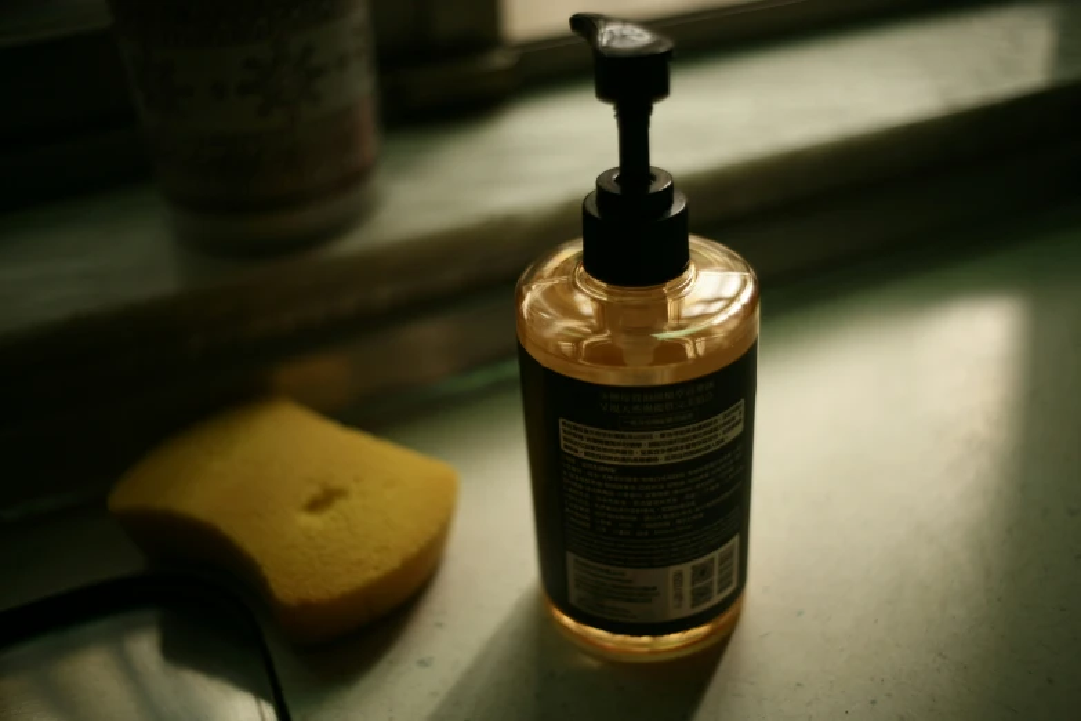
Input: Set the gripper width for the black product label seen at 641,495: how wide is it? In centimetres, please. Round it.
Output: I'd say 7 cm.
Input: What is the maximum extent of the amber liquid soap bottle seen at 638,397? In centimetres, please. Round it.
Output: It's 18 cm long.
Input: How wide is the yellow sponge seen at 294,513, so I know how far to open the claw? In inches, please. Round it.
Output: Just about 3 in.
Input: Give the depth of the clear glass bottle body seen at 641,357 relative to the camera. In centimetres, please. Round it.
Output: Estimated at 46 cm.
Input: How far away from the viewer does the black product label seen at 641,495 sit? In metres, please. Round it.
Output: Somewhere near 0.47 m.
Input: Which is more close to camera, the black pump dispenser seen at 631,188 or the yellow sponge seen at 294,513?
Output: The nearer one is the black pump dispenser.
